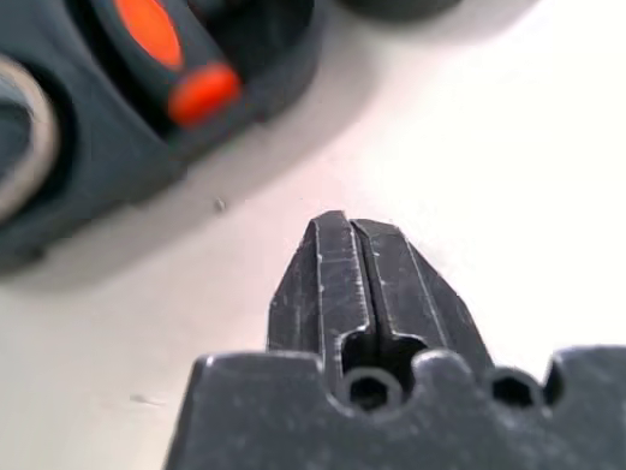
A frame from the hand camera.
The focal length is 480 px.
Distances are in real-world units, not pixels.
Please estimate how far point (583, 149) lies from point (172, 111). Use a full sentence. The vector from point (583, 149) to point (172, 111) has a length of 128 mm.
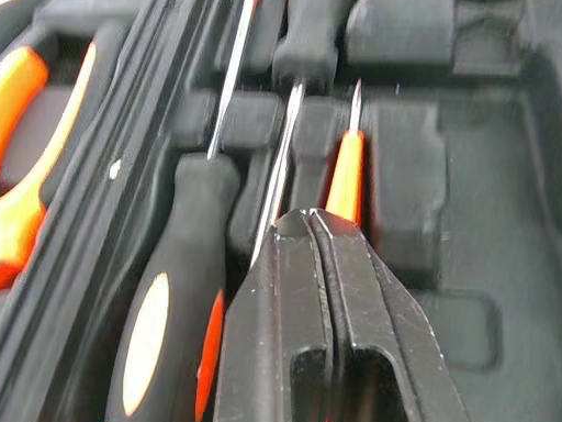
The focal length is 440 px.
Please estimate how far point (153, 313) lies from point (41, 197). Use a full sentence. The vector from point (153, 313) to point (41, 197) has a length of 53 mm.
